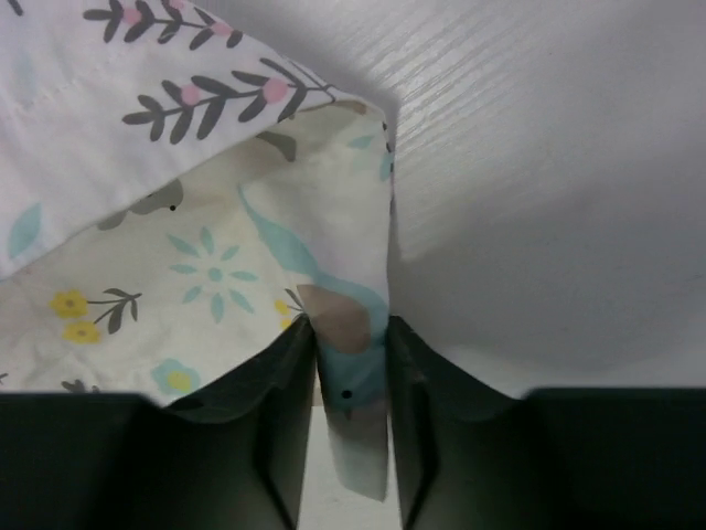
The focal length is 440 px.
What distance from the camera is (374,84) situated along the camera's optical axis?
0.125 m

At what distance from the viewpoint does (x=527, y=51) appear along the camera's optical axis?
109 millimetres

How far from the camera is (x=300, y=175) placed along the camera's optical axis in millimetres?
127

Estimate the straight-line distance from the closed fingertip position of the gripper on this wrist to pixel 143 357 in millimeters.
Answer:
89

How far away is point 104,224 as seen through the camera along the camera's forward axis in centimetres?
15.1

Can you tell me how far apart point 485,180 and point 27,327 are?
0.187 metres

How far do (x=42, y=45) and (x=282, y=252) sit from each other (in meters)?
0.091

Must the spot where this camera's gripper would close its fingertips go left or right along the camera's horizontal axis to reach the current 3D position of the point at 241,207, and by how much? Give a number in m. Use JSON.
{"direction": "left", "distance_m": 0.034}

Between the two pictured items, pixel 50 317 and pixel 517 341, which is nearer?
pixel 517 341

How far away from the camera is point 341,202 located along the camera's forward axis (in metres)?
0.126

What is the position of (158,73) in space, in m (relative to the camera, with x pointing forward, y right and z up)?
(0.114, -0.051, 0.050)

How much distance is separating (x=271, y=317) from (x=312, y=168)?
2.20 inches

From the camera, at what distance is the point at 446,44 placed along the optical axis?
0.115 m

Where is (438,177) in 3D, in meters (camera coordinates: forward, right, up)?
(0.128, 0.026, 0.025)

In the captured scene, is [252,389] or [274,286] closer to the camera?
[252,389]

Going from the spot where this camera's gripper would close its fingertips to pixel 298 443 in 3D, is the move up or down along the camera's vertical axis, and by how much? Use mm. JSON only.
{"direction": "down", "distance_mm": 21}

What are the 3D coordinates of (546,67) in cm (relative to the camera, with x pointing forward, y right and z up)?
(10.9, 5.0, 4.9)

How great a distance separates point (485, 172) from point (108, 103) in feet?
0.351

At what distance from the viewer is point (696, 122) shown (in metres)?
0.102

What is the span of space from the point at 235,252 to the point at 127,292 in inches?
2.00

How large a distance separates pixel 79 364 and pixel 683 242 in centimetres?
21.9

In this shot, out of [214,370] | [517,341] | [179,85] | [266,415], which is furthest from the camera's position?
[214,370]

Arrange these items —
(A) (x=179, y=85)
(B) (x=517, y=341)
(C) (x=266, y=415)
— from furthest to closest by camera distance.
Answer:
(B) (x=517, y=341), (A) (x=179, y=85), (C) (x=266, y=415)

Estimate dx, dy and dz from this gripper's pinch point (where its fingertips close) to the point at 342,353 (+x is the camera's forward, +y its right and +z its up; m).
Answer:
(-0.017, -0.002, -0.007)

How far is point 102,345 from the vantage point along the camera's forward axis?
17.7 cm

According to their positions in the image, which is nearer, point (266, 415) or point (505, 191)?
point (266, 415)

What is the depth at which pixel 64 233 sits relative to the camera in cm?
12.5
